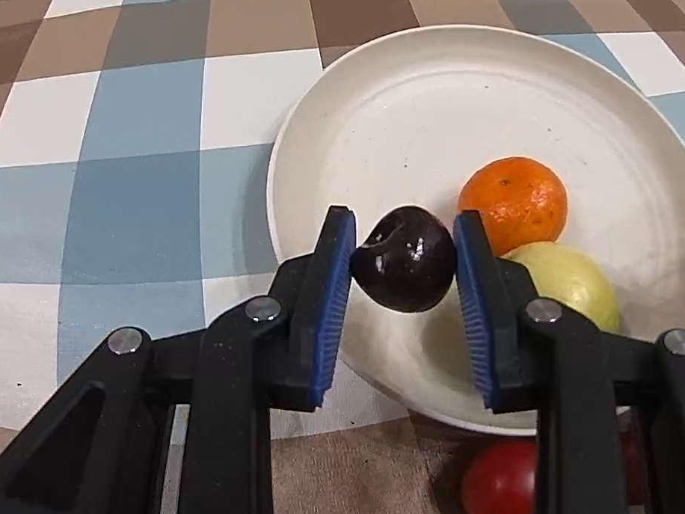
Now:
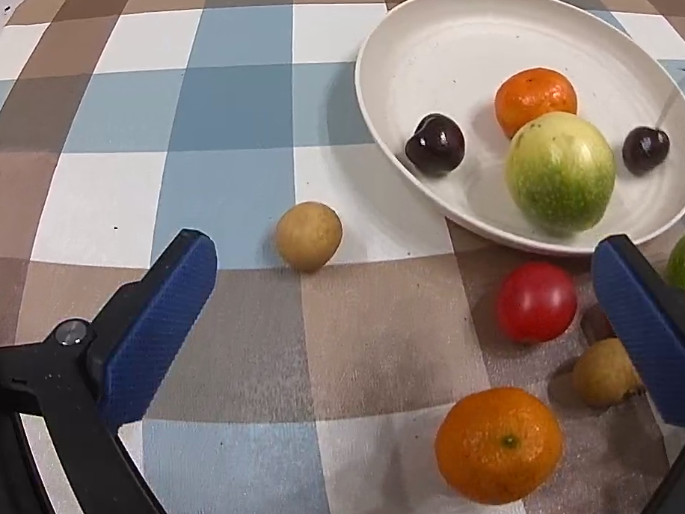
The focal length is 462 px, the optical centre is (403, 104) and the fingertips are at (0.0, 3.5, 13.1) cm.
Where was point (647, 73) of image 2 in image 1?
[650, 131]
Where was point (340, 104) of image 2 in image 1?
[258, 210]
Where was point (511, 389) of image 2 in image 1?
out of view
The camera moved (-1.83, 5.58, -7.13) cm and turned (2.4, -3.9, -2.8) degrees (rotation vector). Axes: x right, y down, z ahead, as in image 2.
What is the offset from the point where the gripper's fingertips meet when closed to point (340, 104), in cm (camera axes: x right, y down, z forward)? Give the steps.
Match in image 1: (258, 210)
Lens distortion: small
Corrected for the turn = (258, 210) rotated by (-2.4, 3.9, 2.8) degrees = (285, 222)
Disparity in y = 222 − 104 = 118 px
Pixels from centre = 222 − 104 = 118 px
Depth = (focal length × move down − pixels from centre × move ahead) ÷ disparity = (462 × 5.58 − 118 × (-7.13)) ÷ 118 = (2577.96 − (-841.34)) ÷ 118 = 3419.3 ÷ 118 = 29.0 cm
Right of the camera = (x − centre x) × depth ÷ focal length = (340 − 403) × 29.0 ÷ 462 = -4.0 cm
Down from the camera = (y − centre y) × depth ÷ focal length = (104 − 104) × 29.0 ÷ 462 = 0.0 cm
From the fingertips = (right, down, depth) − fingertips = (-4.0, 0.0, 29.0) − (0.0, 3.5, 13.1) = (-4.0, -3.5, 15.9) cm
Between the fingers? no
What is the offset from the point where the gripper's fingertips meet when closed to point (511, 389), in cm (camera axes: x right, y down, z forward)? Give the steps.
Match in image 1: out of view, so can't triangulate
Depth ≈ 14.2 cm
Right of the camera ≈ 4.0 cm
Down from the camera ≈ 10.5 cm
From the fingertips = (right, down, depth) − fingertips = (4.0, 10.5, 14.2) − (0.0, 3.5, 13.1) = (4.0, 7.0, 1.1) cm
Between the fingers? no
